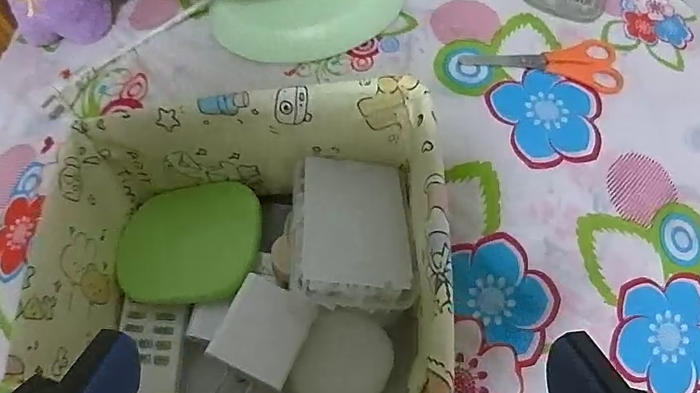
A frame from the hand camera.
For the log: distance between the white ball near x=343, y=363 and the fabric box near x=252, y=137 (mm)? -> roughly 124 mm
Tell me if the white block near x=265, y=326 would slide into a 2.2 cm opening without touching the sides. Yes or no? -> no
